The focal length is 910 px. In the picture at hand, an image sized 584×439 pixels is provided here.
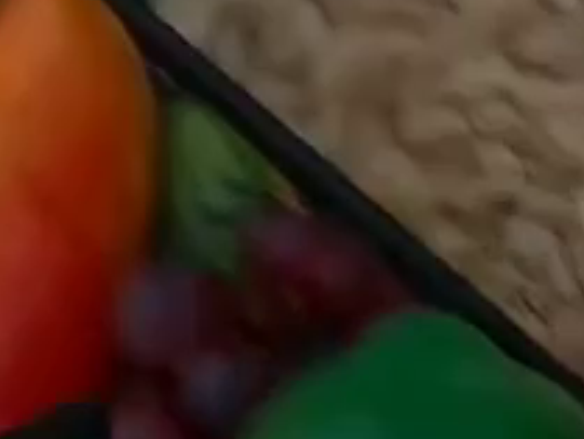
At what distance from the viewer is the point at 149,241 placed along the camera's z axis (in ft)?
0.597

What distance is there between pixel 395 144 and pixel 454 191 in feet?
0.088

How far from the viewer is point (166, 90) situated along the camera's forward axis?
200mm

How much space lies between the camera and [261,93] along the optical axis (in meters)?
0.329

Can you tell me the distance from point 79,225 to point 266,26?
0.570 feet

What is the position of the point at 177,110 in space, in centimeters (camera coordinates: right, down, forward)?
(-2.4, -2.3, 19.7)

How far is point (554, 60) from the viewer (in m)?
0.279

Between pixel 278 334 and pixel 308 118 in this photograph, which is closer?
pixel 278 334

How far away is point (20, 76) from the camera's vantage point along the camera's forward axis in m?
0.193

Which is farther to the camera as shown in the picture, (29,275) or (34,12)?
(34,12)

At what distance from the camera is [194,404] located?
162mm

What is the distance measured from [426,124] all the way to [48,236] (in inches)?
6.12

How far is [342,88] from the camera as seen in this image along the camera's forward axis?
0.314 metres

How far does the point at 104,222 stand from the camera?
178 mm

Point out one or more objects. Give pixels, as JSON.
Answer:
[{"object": "basket", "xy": [266, 124]}]

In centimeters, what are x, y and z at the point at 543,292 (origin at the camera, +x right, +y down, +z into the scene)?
(7.6, 2.2, 26.9)

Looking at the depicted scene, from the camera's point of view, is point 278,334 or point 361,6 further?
point 361,6

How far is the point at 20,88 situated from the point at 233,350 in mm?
73
